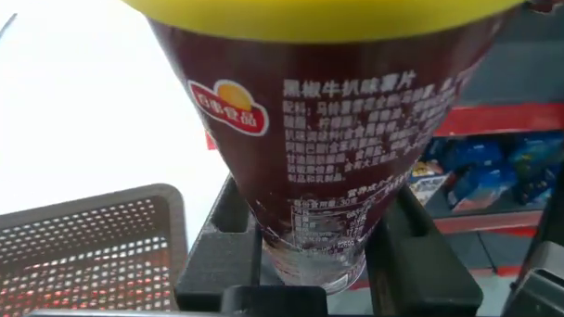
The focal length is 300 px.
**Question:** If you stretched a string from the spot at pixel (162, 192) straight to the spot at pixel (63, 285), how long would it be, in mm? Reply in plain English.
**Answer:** Somewhere around 175 millimeters.

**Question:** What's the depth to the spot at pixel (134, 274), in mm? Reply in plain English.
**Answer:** Its depth is about 401 millimeters.

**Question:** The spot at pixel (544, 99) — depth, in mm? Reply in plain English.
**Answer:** It's about 445 millimeters away.

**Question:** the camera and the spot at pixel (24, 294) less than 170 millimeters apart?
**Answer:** No

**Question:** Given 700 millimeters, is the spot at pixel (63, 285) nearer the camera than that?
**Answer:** Yes

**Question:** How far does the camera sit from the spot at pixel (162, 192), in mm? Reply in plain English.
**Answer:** Maybe 391 millimeters.

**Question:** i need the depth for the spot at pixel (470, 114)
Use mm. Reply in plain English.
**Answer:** 429 millimeters.

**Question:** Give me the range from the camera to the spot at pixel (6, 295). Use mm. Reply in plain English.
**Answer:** Maybe 379 millimeters.

